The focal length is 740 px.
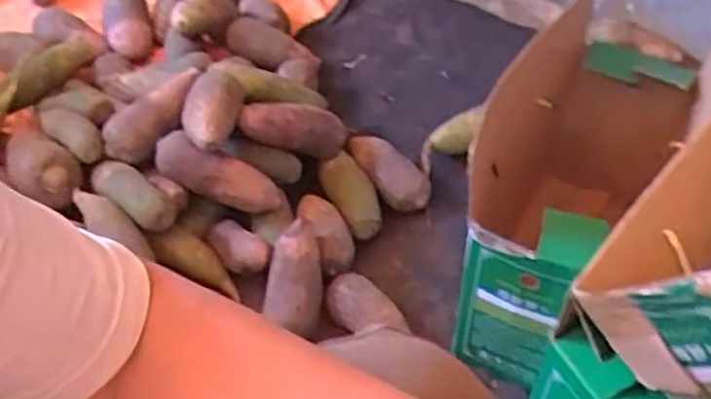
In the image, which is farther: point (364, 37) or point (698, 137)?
point (364, 37)

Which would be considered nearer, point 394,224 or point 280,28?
point 394,224

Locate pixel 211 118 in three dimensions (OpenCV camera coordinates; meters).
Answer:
(-0.170, -0.096, 0.872)

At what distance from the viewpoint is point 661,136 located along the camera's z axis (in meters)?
0.932

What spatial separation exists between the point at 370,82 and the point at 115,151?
1.557 ft

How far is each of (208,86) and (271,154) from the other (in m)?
0.128

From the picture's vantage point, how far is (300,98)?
40.84 inches

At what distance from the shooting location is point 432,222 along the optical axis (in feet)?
3.446

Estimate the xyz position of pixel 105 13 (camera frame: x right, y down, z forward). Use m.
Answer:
(-0.402, -0.300, 1.188)

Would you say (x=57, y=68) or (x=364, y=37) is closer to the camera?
(x=57, y=68)

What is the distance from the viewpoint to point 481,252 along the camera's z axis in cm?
75.2

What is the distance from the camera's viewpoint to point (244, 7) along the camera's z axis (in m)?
1.207

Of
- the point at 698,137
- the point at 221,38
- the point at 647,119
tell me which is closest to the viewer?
the point at 698,137

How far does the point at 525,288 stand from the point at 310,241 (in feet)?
0.924

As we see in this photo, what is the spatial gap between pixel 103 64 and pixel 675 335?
0.904m

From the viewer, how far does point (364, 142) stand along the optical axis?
106.3cm

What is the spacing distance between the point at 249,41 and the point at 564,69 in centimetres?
53.5

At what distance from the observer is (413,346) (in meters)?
0.412

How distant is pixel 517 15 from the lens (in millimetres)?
1374

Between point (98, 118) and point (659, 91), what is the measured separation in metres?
0.707

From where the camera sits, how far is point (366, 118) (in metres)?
1.158

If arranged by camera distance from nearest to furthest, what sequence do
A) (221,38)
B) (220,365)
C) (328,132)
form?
(220,365), (328,132), (221,38)

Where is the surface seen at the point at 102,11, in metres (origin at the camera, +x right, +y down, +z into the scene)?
(-0.410, -0.306, 1.199)
